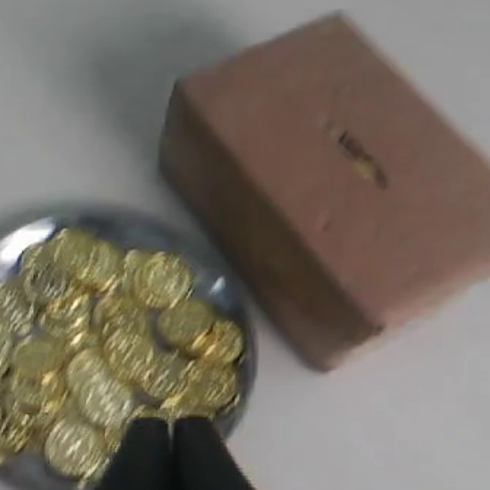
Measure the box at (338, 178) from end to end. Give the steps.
Physical size ≈ 20.0 cm
Edge pixels: (243, 51), (434, 305)
Size in the image = √((434 - 243)² + (305 - 51)²) = 318 px
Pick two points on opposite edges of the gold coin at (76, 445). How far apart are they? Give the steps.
Physical size ≈ 3.3 cm
Edge pixels: (58, 473), (89, 426)
Size in the image = √((89 - 58)² + (473 - 426)²) = 56 px
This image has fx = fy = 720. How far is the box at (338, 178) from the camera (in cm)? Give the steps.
Distance from the camera = focal length × physical size / size in the image = 720 × 20.0 / 318 = 45.3 cm
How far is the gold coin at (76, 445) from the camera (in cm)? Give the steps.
Distance from the camera = focal length × physical size / size in the image = 720 × 3.3 / 56 = 42.4 cm
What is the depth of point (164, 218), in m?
0.533
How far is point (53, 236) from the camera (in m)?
0.504
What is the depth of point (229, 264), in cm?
52.0
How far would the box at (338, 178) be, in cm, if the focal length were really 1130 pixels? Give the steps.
Distance from the camera = focal length × physical size / size in the image = 1130 × 20.0 / 318 = 71.1 cm
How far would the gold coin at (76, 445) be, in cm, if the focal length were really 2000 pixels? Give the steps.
Distance from the camera = focal length × physical size / size in the image = 2000 × 3.3 / 56 = 117.9 cm
